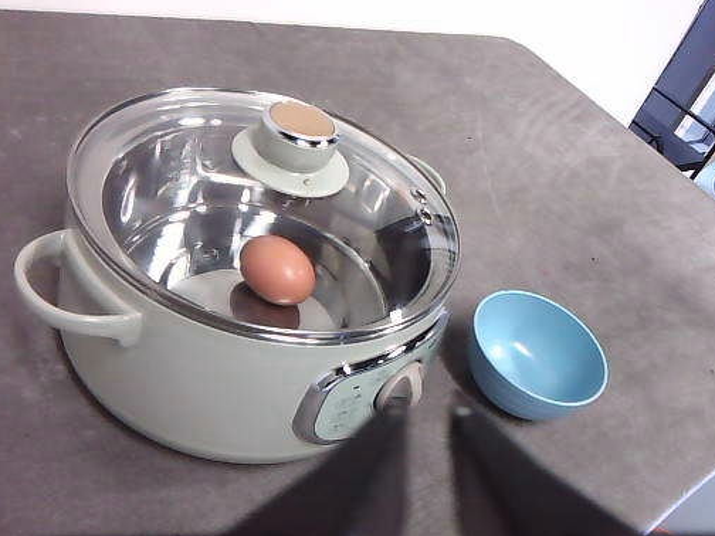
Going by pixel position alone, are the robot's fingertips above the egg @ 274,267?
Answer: No.
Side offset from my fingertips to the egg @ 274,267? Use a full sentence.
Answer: The lateral move that lines the hand up with the egg @ 274,267 is 4.1 in to the left.
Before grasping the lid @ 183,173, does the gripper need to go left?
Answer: yes
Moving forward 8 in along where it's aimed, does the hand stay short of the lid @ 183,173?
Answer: yes
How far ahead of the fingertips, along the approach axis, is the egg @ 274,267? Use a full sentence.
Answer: Moving straight along its axis, the tool tip reaches the level of the egg @ 274,267 after 11.7 in.
